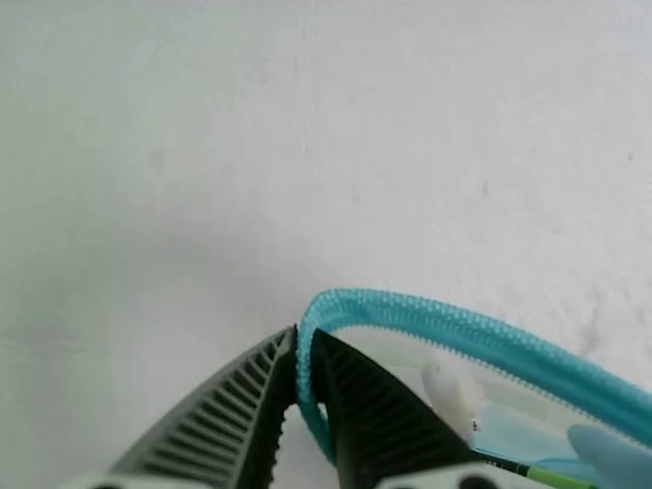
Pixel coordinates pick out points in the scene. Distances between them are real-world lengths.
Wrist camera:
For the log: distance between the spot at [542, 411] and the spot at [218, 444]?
Straight line: 18.7 cm.
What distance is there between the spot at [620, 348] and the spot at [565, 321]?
Straight line: 3.5 cm.
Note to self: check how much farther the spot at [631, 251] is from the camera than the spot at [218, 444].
Something like 19.5 cm.
